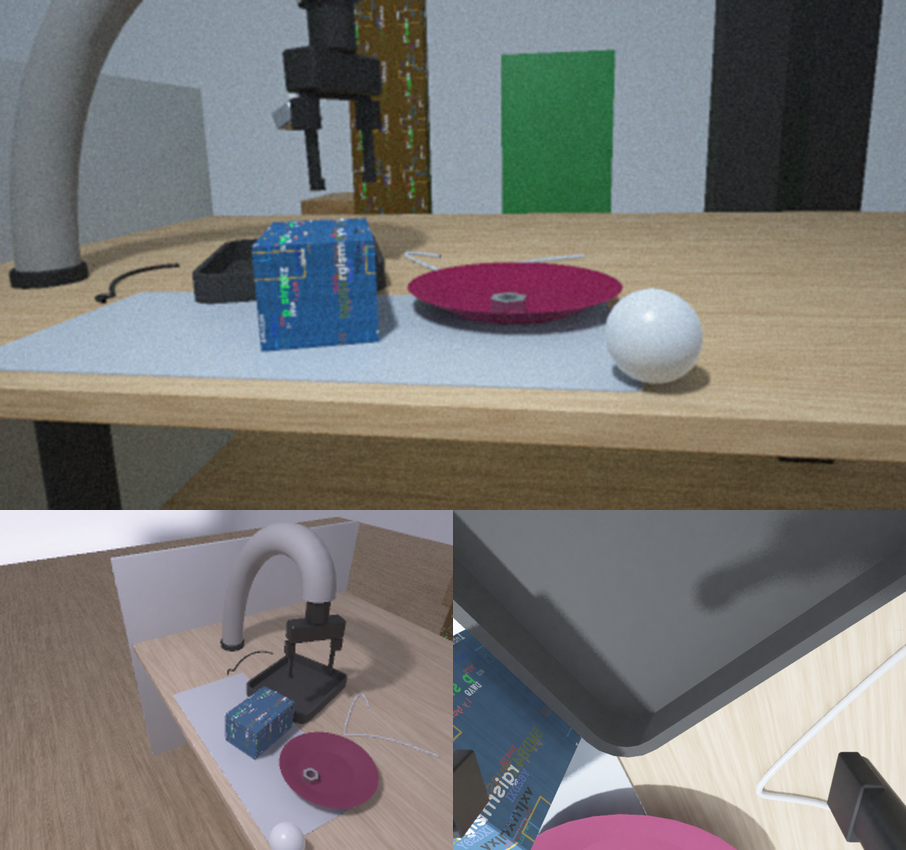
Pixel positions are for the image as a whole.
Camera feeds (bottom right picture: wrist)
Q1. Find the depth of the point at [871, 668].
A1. Seen from the camera, the point at [871, 668] lies at a depth of 8.6 inches.

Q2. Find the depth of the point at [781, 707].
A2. Seen from the camera, the point at [781, 707] lies at a depth of 9.1 inches.

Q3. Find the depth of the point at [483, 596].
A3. Seen from the camera, the point at [483, 596] lies at a depth of 7.3 inches.

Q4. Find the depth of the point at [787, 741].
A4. Seen from the camera, the point at [787, 741] lies at a depth of 9.6 inches.

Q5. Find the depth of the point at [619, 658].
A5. Seen from the camera, the point at [619, 658] lies at a depth of 8.3 inches.

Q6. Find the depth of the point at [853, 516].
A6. Seen from the camera, the point at [853, 516] lies at a depth of 6.9 inches.

